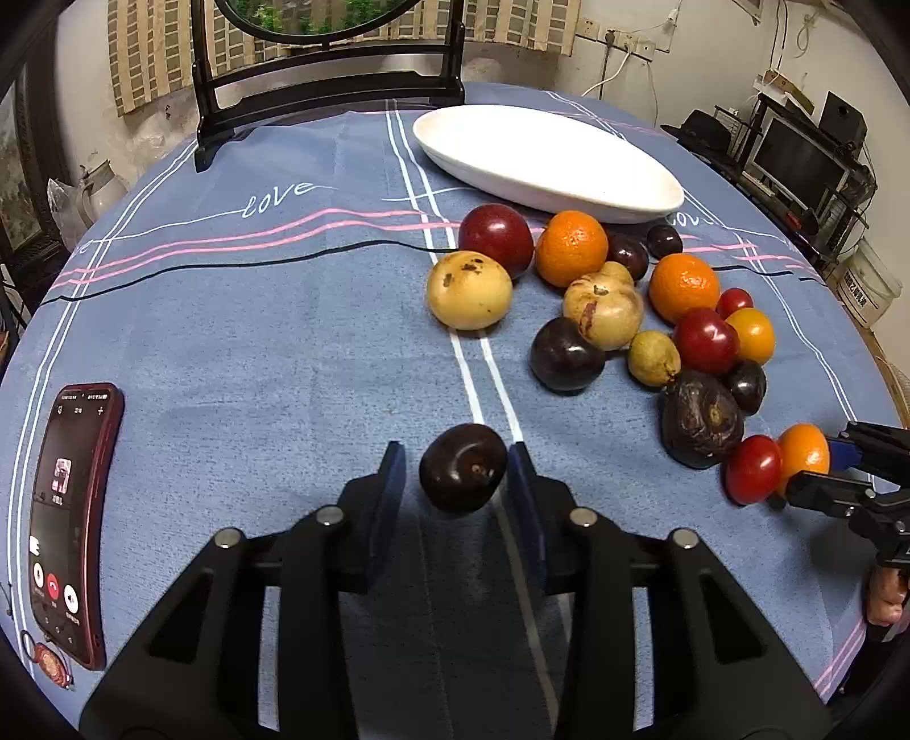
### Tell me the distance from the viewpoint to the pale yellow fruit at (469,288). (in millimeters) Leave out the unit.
142

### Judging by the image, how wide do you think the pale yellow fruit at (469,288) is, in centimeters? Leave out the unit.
3.7

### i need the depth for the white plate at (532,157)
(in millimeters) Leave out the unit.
295

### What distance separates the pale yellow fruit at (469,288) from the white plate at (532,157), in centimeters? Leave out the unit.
23.8

